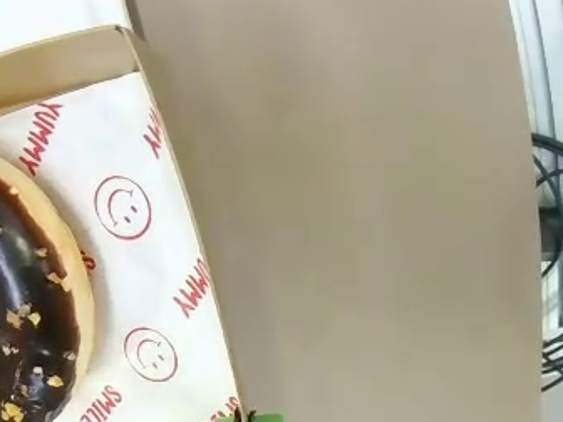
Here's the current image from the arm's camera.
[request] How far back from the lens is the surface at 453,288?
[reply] 430 mm.
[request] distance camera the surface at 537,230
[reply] 412 mm.
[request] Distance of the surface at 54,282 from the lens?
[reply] 142 mm.
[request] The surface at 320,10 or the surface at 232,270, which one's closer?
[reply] The surface at 320,10.
